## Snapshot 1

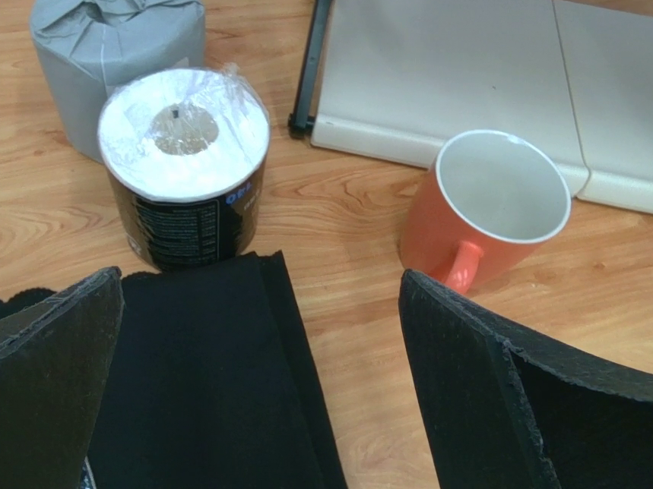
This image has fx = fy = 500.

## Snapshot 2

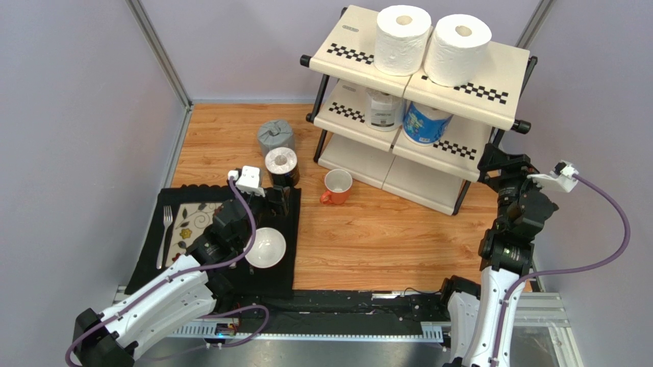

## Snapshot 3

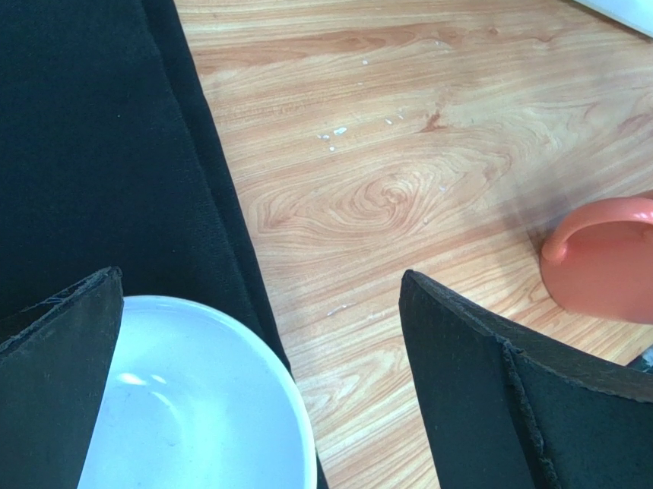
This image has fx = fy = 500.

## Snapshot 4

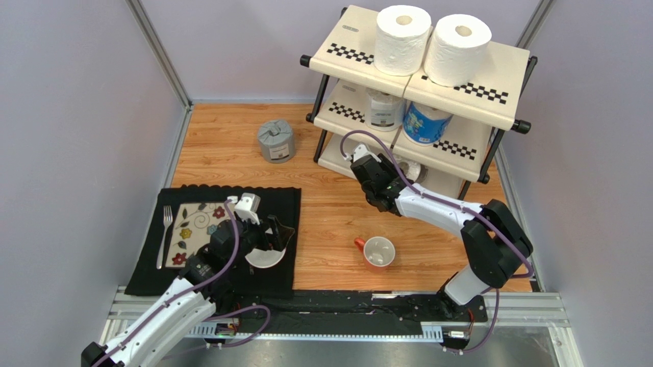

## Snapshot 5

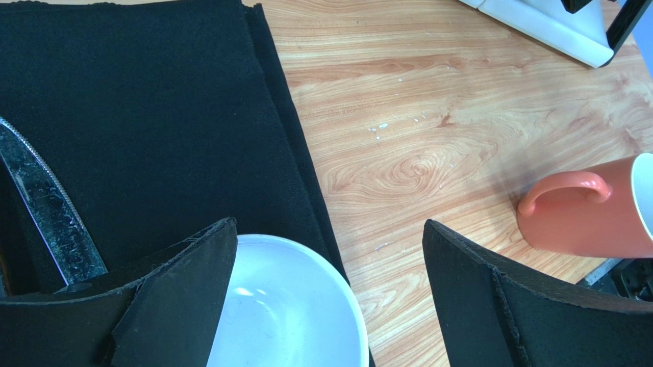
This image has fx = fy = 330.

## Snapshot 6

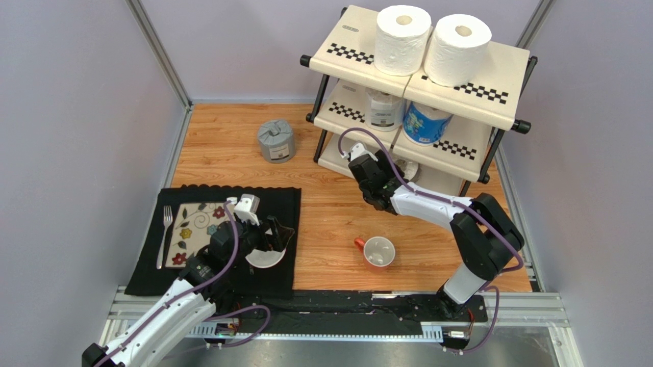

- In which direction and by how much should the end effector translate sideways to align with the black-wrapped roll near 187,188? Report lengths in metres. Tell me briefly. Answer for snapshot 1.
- Probably 0.042 meters to the left.
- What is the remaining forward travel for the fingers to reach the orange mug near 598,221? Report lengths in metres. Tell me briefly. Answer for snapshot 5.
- Close to 0.065 meters.
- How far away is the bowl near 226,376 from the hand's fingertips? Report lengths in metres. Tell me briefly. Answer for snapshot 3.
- 0.053 meters in a straight line.
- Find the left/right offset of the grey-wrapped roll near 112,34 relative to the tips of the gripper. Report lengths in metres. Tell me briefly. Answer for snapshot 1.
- Probably 0.097 meters to the left.
